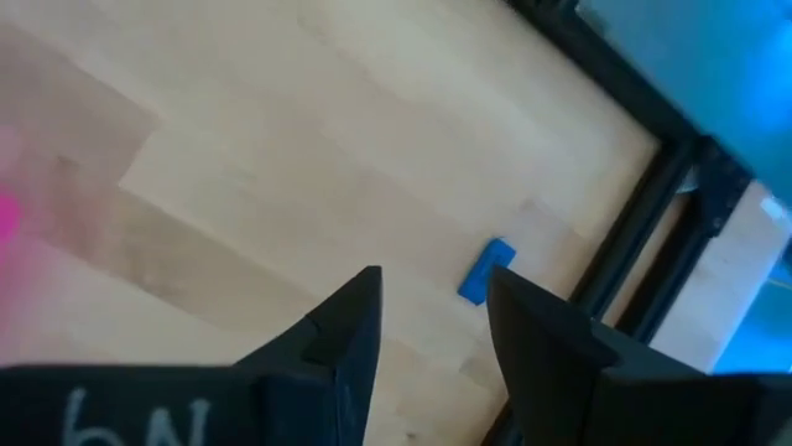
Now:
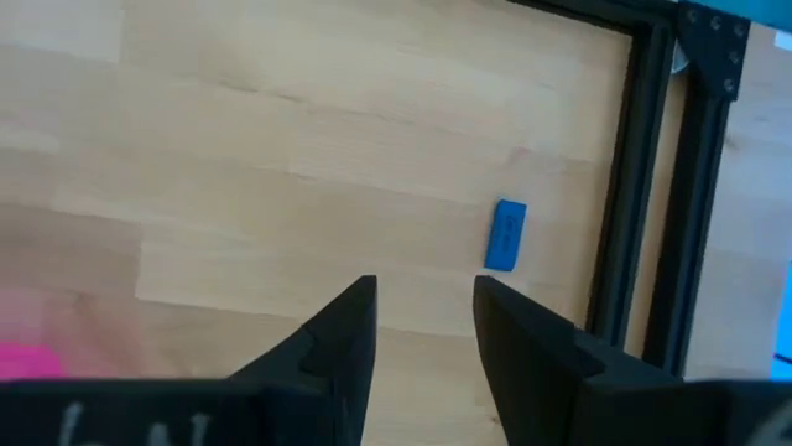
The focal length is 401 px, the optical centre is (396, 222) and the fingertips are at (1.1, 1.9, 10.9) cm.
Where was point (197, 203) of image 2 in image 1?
[220, 122]
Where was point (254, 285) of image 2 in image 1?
[242, 223]
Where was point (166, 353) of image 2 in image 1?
[126, 251]
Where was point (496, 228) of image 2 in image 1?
[481, 262]
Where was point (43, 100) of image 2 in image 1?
out of view
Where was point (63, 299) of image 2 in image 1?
[45, 156]
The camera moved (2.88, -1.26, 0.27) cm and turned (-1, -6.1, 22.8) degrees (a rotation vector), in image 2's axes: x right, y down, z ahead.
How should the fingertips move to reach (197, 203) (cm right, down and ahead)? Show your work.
Match in image 1: (220, 122)
Lens distortion: small
Corrected for the turn = (220, 122) rotated by (1, 6.1, -22.8) degrees = (243, 184)
Shift in x = 243 − 197 = 46 px
Pixels from centre = 243 − 396 = -153 px
Depth = (focal length × move right − pixels from centre × move ahead) ÷ shift = (401 × 2.88 − (-153) × 0.27) ÷ 46 = (1154.88 − (-41.31)) ÷ 46 = 1196.19 ÷ 46 = 26.0 cm
Right of the camera = (x − centre x) × depth ÷ focal length = (197 − 396) × 26.0 ÷ 401 = -12.9 cm
Down from the camera = (y − centre y) × depth ÷ focal length = (203 − 222) × 26.0 ÷ 401 = -1.2 cm
From the fingertips = (right, down, depth) − fingertips = (-12.9, -1.2, 26.0) − (1.1, 1.9, 10.9) = (-14.0, -3.1, 15.1) cm
Would closing now pinch that exact spot? no
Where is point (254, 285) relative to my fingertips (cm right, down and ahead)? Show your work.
Match in image 1: (242, 223)
Lens distortion: small
Corrected for the turn = (242, 223) rotated by (1, 6.1, -22.8) degrees = (299, 266)
Shift in x = 299 − 254 = 45 px
Pixels from centre = 299 − 396 = -97 px
Depth = (focal length × move right − pixels from centre × move ahead) ÷ shift = (401 × 2.88 − (-97) × 0.27) ÷ 45 = (1154.88 − (-26.19)) ÷ 45 = 1181.07 ÷ 45 = 26.2 cm
Right of the camera = (x − centre x) × depth ÷ focal length = (254 − 396) × 26.2 ÷ 401 = -9.3 cm
Down from the camera = (y − centre y) × depth ÷ focal length = (285 − 222) × 26.2 ÷ 401 = 4.1 cm
From the fingertips = (right, down, depth) − fingertips = (-9.3, 4.1, 26.2) − (1.1, 1.9, 10.9) = (-10.4, 2.2, 15.3) cm
Would closing now pinch that exact spot? no
